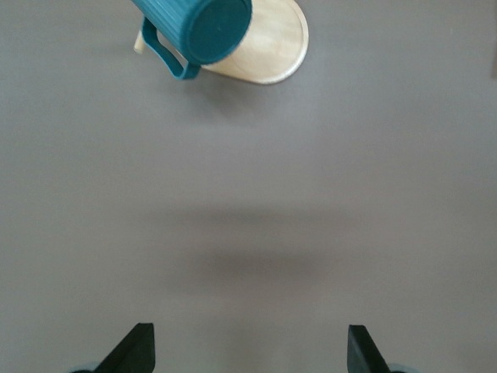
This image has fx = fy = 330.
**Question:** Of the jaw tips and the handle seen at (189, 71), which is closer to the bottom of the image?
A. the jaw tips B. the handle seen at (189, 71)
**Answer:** A

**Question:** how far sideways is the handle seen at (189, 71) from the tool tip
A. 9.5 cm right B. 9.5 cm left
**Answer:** B

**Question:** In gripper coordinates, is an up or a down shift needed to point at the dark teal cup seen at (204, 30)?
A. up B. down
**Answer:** A

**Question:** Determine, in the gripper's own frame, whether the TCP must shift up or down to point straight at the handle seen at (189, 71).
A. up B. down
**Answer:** A

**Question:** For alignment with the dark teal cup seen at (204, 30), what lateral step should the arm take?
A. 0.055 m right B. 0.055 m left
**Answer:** B

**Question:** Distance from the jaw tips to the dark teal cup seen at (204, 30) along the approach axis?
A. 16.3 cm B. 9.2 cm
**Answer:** A

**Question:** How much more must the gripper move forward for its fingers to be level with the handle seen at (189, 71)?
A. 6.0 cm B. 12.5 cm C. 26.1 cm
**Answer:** C

